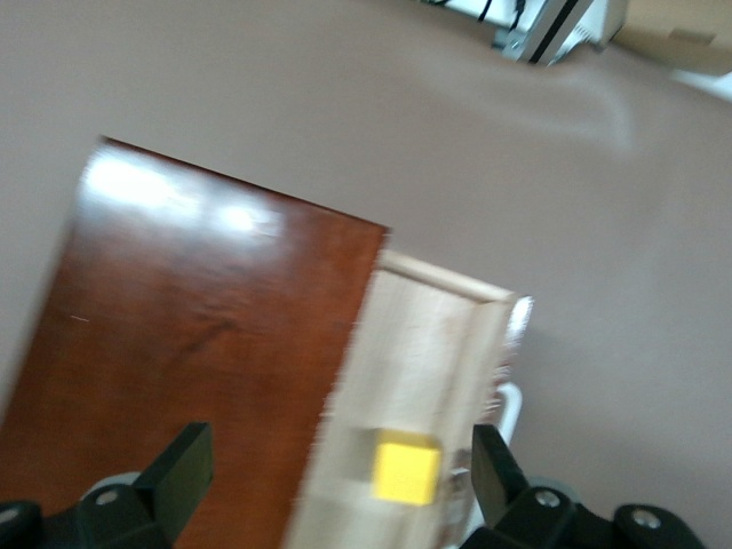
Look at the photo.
In terms of distance to the camera, which is greater: the spot at x=421, y=227 or the block near x=407, y=471? Answer in JSON.
Answer: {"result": "spot at x=421, y=227"}
In terms of distance to the camera, which is greater: the spot at x=66, y=437 or the spot at x=631, y=236? Answer in JSON.
Answer: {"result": "spot at x=631, y=236"}
In terms of distance to the camera, which is greater: the spot at x=76, y=339 or the spot at x=526, y=23? Answer in JSON.
Answer: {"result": "spot at x=526, y=23"}
From the camera, how far is the spot at x=422, y=137? [inches] Answer in JSON.
Answer: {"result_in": 23}
How far from the camera would you say the spot at x=394, y=49 is? [inches] Answer in JSON.
Answer: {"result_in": 23}
